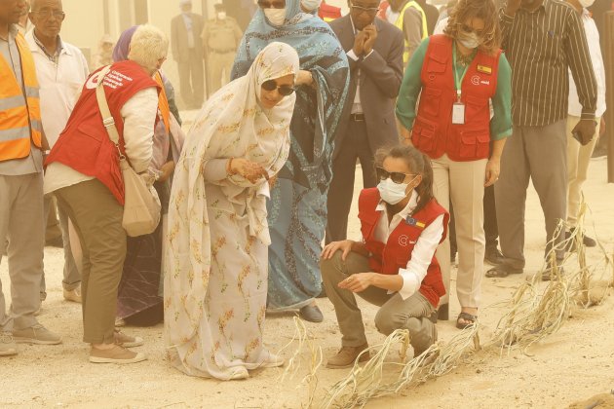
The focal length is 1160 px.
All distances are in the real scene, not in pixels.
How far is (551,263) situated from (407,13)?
15.5 ft

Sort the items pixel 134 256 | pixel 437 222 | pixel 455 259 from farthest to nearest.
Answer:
pixel 455 259 → pixel 134 256 → pixel 437 222

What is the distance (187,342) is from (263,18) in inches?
76.7

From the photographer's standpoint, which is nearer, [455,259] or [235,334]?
[235,334]

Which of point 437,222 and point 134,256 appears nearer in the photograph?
point 437,222

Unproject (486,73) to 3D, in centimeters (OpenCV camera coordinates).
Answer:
(94, -69, 609)

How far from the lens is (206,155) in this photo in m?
5.31

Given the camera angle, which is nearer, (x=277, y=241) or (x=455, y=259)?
(x=277, y=241)

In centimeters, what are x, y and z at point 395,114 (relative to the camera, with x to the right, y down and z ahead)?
(51, -52, 677)

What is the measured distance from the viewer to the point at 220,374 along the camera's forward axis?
5336 millimetres

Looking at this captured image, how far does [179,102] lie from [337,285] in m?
11.1

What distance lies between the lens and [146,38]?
222 inches

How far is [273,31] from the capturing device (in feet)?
20.9

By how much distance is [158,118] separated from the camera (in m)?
6.00

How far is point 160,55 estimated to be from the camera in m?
5.68

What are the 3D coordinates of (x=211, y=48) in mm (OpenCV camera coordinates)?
(-1303, -2144, 15945)

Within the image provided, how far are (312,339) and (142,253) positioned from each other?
1053mm

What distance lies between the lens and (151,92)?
5.43 m

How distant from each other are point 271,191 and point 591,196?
5120mm

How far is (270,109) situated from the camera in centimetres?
541

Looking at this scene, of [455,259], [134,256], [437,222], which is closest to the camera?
[437,222]

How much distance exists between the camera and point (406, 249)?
532 cm

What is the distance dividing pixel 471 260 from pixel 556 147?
1.36 metres
